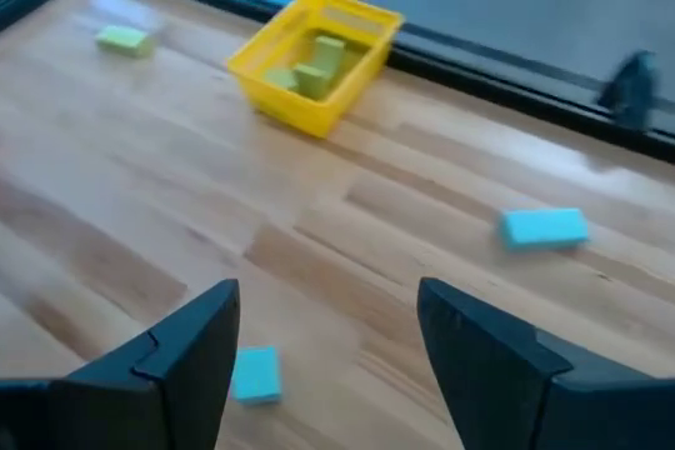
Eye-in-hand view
Operator: Self-check: in my camera frame, up or down to aim at the cube @ x=255, y=374?
Robot: Down.
Operator: How far am I from the yellow bin @ x=350, y=19, measured at the fingertips (cm)?
Robot: 42.0 centimeters.
Operator: What's the approach distance from the fingertips to the cube @ x=255, y=374 (cm)?
Robot: 12.1 centimeters.
